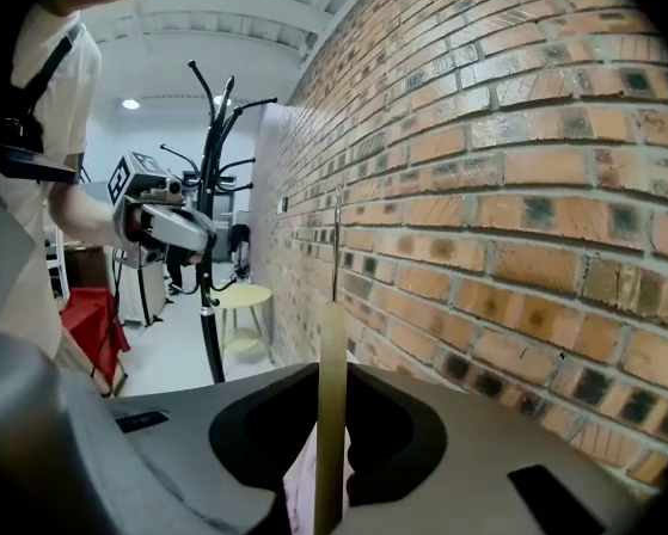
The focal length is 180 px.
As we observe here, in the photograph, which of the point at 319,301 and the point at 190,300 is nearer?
the point at 319,301

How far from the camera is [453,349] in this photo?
25.0cm

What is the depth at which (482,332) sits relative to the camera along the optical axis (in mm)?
213

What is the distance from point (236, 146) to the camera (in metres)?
4.709

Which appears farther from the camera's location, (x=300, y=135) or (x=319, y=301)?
(x=300, y=135)

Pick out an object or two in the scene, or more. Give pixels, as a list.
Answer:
- stiff hanger [331,360]

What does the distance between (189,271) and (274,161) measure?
4.394m

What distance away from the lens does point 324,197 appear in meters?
0.658

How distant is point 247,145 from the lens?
482.8cm

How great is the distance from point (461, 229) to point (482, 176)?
8.8cm

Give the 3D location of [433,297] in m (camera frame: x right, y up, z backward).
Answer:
(0.174, -0.053, -0.290)

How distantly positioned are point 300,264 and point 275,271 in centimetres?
64.0

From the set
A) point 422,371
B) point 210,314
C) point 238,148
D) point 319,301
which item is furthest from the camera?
point 238,148

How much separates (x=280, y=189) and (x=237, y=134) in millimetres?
5507

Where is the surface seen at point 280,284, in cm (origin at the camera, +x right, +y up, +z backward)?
(-40.1, -12.9, -131.0)

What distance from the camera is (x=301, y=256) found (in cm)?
87.2

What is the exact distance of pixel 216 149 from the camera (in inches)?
17.00

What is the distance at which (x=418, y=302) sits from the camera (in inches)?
12.46
